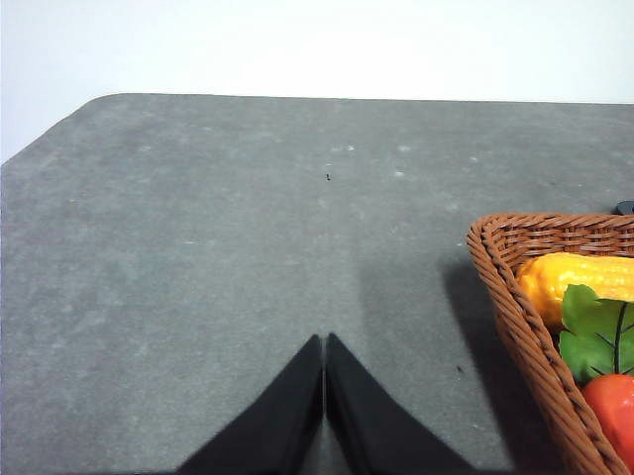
What is the distance between the camera and the spot at (352, 432)? Roughly is fine. Answer in a sentence.
Seen from the camera, the spot at (352, 432) lies at a depth of 8 cm.
What's the camera depth reading for the spot at (195, 91)? Roughly is fine. Answer in a sentence.
The scene depth at the spot at (195, 91) is 71 cm.
what depth is the spot at (481, 296) at
Roughly is fine. Answer in a sentence.
The spot at (481, 296) appears at a camera distance of 33 cm.
Is the spot at (162, 59) in excess of 53 cm from the lens?
Yes
between the spot at (594, 358) and the spot at (103, 46) which is further from camera
Answer in a sentence.
Given the spot at (594, 358) and the spot at (103, 46), the farther one from the lens is the spot at (103, 46).
At what distance from the camera does the spot at (76, 264) appear? Roughly is fine. Answer in a sentence.
The picture puts the spot at (76, 264) at a depth of 34 cm.
